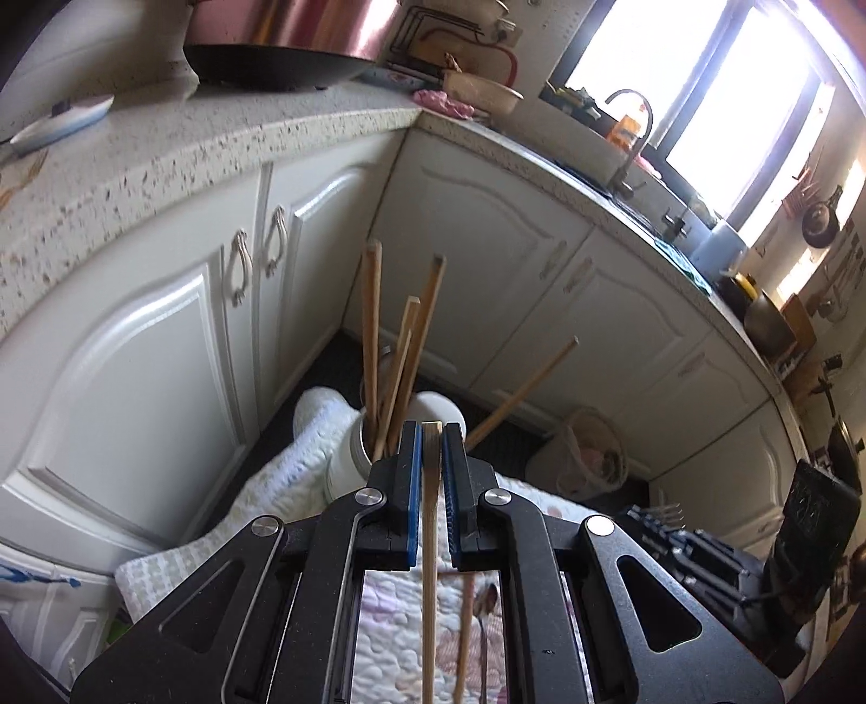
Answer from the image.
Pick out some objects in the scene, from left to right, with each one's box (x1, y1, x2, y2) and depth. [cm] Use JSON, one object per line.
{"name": "white cylindrical container", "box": [324, 409, 371, 503], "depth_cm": 23.6}
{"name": "white cylindrical container", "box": [405, 391, 467, 439], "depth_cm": 26.4}
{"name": "pink cloth", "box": [413, 89, 475, 120], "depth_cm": 57.9}
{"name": "metal spoon", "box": [473, 583, 498, 704], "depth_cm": 27.9}
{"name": "white trash bin", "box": [526, 408, 628, 503], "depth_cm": 91.2}
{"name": "metal faucet", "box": [606, 88, 654, 200], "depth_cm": 87.4}
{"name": "orange bottle", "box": [606, 102, 648, 152], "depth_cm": 84.7}

